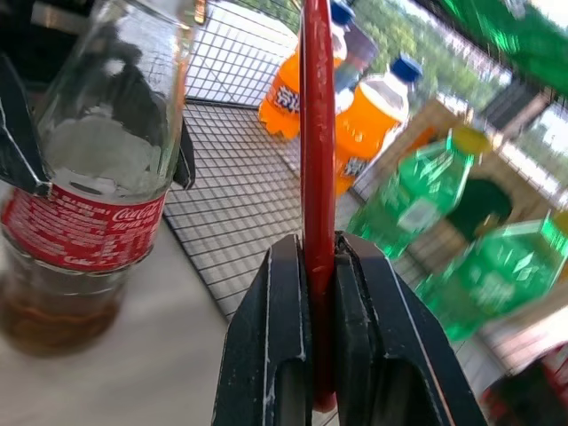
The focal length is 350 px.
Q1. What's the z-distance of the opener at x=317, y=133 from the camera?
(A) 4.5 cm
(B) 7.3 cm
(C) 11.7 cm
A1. (B) 7.3 cm

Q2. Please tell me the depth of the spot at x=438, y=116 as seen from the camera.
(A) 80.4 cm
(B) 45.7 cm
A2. (B) 45.7 cm

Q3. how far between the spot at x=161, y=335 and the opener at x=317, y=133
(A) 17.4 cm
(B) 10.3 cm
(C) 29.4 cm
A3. (A) 17.4 cm

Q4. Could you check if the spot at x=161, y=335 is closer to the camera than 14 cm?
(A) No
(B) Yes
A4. (A) No

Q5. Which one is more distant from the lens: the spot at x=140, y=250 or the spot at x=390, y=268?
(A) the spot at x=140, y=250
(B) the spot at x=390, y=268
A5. (A) the spot at x=140, y=250

